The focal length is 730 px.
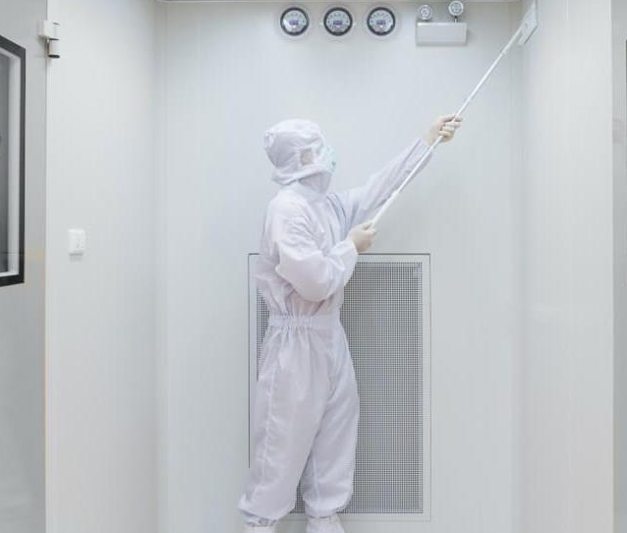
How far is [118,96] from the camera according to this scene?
2.59 m

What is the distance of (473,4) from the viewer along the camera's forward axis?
3.18 m

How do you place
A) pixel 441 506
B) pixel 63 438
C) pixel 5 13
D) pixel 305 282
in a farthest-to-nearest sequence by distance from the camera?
pixel 441 506 → pixel 305 282 → pixel 63 438 → pixel 5 13

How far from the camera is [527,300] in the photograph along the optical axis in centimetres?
303

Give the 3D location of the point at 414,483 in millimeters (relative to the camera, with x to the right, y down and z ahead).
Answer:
(432, 935, 3146)

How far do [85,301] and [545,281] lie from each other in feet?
5.36

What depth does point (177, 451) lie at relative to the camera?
3.14m

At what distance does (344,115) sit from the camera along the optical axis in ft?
10.4

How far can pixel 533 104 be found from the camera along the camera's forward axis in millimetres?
2914

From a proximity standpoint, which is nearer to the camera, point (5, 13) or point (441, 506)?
point (5, 13)

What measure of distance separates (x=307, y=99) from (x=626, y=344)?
179cm

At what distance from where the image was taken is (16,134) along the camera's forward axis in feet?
5.88

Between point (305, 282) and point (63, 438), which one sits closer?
point (63, 438)

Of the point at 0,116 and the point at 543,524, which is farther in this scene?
the point at 543,524

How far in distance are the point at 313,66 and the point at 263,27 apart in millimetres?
272

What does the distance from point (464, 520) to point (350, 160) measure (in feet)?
5.34

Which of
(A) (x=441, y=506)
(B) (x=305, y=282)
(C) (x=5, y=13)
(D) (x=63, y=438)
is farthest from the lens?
(A) (x=441, y=506)

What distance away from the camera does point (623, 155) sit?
190 centimetres

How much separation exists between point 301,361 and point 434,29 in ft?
4.98

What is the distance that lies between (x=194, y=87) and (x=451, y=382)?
170cm

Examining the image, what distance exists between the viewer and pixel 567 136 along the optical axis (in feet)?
7.96

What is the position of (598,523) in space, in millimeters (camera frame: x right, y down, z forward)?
(794, 720, 2070)

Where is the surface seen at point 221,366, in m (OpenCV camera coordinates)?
(-0.40, 0.44, 3.15)
